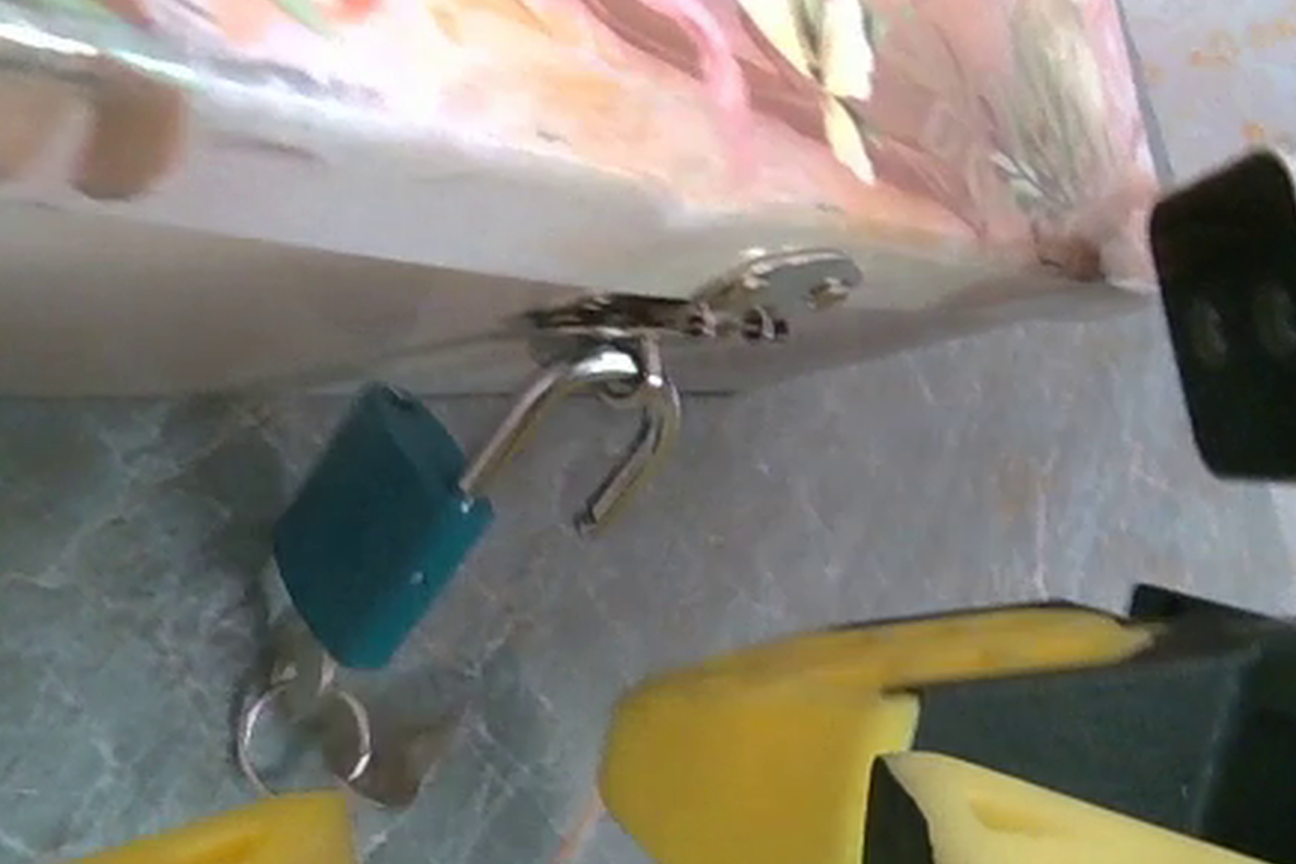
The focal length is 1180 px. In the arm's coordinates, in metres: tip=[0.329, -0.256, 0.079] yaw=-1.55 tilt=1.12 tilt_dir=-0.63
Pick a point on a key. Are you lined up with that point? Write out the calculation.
Key: pixel (335, 734)
Going straight down, the gripper lands at: (160, 817)
Gap right in the image ≈ 0.023 m
Gap up in the image ≈ 0.011 m
Image right, in the arm's axes = (cos(yaw), sin(yaw)) = (cos(-1.55), sin(-1.55)) = (0.021, -1.000)
Image up, in the arm's axes = (-sin(yaw), cos(yaw)) = (1.000, 0.021)
Move = gap right · image right + gap up · image up = 0.023 · (0.021, -1.000) + 0.011 · (1.000, 0.021) = (0.011, -0.023) m
Goal = tip + move = (0.329, -0.256) + (0.011, -0.023) = (0.340, -0.279) m
Distance to move = √(0.011² + (-0.023)²) = 0.025 m
Lined up (within 0.02 m)? 0.025 ≥ 0.02, so no
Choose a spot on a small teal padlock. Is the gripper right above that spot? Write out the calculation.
Small teal padlock: pixel (370, 531)
Going straight down, the gripper lands at: (160, 817)
Gap right in the image ≈ 0.006 m
Gap up in the image ≈ 0.031 m
Image right, in the arm's axes = (cos(yaw), sin(yaw)) = (cos(-1.55), sin(-1.55)) = (0.021, -1.000)
Image up, in the arm's axes = (-sin(yaw), cos(yaw)) = (1.000, 0.021)
Move = gap right · image right + gap up · image up = 0.006 · (0.021, -1.000) + 0.031 · (1.000, 0.021) = (0.031, -0.005) m
Goal = tip + move = (0.329, -0.256) + (0.031, -0.005) = (0.360, -0.261) m
Distance to move = √(0.031² + (-0.005)²) = 0.031 m
Lined up (within 0.02 m)? 0.031 ≥ 0.02, so no
